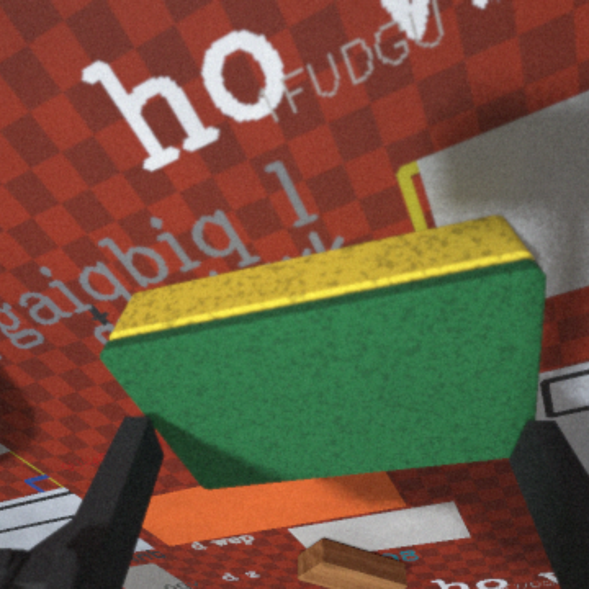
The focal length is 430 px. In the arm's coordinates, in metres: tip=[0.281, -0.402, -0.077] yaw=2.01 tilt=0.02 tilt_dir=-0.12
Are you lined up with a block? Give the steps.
Block: pixel (349, 568)
Where the gripper would land: (333, 434)
Offset right in the image ≈ 0.011 m
Offset up in the image ≈ -0.144 m
Image right, in the arm's axes = (cos(yaw), sin(yaw)) = (cos(2.01), sin(2.01)) = (-0.425, 0.905)
Image up, in the arm's axes = (-sin(yaw), cos(yaw)) = (-0.905, -0.425)
Move = offset right · image right + offset up · image up = 0.011 · (-0.425, 0.905) + (-0.144) · (-0.905, -0.425) = (0.126, 0.071) m
New position = tip + move = (0.281, -0.402) + (0.126, 0.071) = (0.407, -0.331) m
Distance to move = √(0.126² + 0.071²) = 0.145 m
Lined up (within 0.02 m)? 0.145 ≥ 0.02, so no
